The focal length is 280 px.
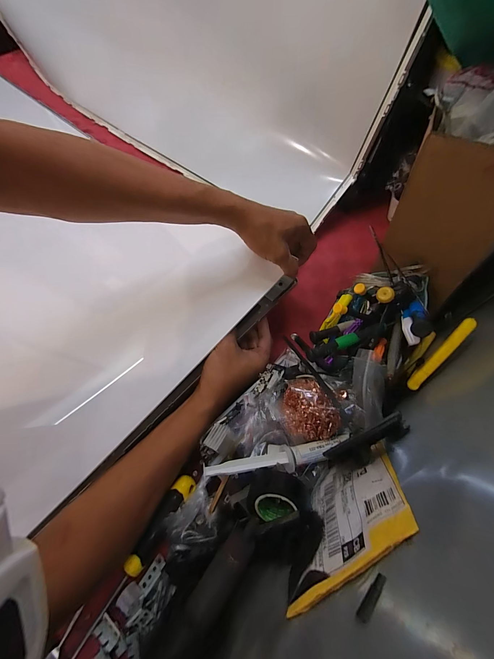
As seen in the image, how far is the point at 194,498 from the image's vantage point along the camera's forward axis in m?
0.317

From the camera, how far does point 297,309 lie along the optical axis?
45.7cm

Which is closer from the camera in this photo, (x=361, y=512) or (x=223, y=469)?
(x=361, y=512)

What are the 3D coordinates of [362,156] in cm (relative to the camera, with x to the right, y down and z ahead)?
(19.6, -29.3, 47.4)

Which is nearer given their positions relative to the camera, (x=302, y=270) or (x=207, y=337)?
(x=207, y=337)

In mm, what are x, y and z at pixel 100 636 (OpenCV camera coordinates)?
(-147, 309, 281)

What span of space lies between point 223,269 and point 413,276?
0.798 ft

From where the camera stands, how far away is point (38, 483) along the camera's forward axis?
32.2 cm

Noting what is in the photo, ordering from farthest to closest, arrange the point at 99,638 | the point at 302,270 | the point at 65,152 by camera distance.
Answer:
the point at 302,270
the point at 99,638
the point at 65,152

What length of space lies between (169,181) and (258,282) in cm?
15.9

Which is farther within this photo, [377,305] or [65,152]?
[377,305]

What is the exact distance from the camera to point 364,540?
0.183 metres

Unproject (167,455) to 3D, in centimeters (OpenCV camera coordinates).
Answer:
(-8.9, 14.1, 31.2)

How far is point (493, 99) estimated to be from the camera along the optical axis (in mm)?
223

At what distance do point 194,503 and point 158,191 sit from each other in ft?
1.113

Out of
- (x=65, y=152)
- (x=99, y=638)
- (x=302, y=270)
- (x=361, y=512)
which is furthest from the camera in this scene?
(x=302, y=270)

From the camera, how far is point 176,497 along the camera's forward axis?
12.48 inches

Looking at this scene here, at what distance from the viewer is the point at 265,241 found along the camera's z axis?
329 mm

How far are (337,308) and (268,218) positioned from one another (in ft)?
0.431

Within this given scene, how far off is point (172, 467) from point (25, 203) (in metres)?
0.308

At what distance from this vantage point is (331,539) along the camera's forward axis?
207 millimetres

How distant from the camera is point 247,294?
37.4cm

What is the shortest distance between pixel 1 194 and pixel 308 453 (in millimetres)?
364
